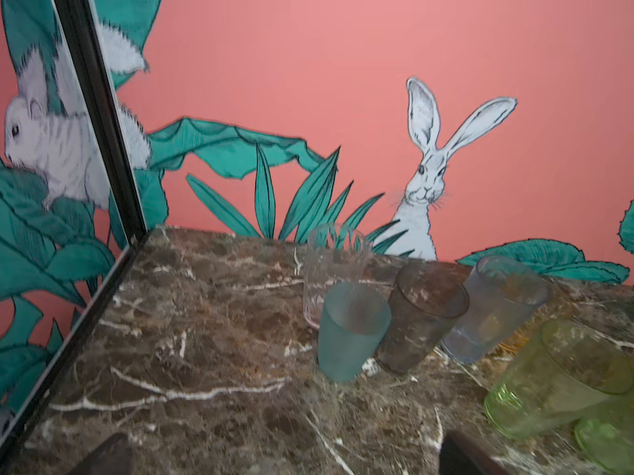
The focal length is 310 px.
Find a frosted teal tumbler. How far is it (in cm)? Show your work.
Pixel: (355, 320)
Edges: (341, 382), (363, 284)
Size in pixels = √((363 − 341)² + (382 − 284)²) = 100 px
True size ≈ 12.7 cm
Depth = focal length × true size ÷ size in pixels = 310 × 12.7 ÷ 100 = 39.4 cm
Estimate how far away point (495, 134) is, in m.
0.484
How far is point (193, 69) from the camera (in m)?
0.456
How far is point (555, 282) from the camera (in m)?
0.613
